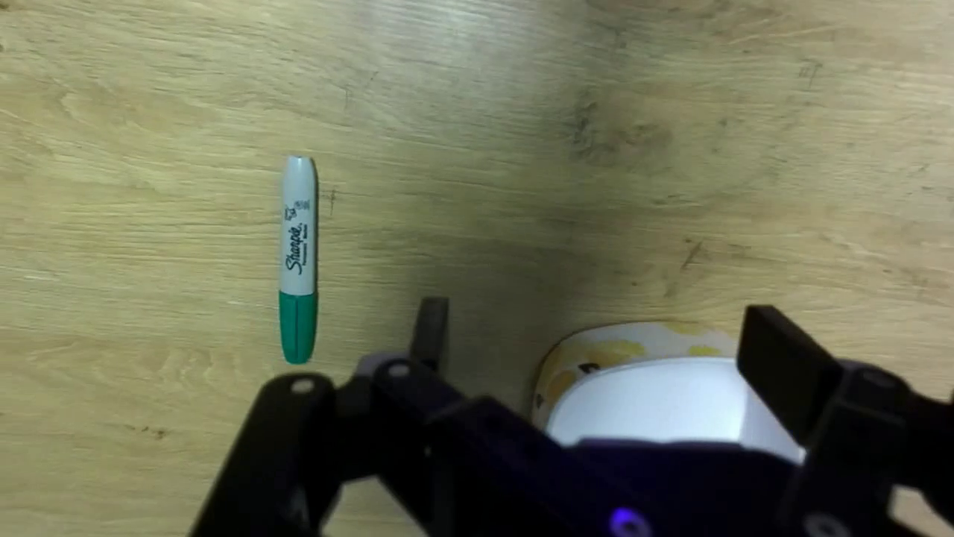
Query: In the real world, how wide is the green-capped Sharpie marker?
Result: About 2.2 cm, judging by the image.
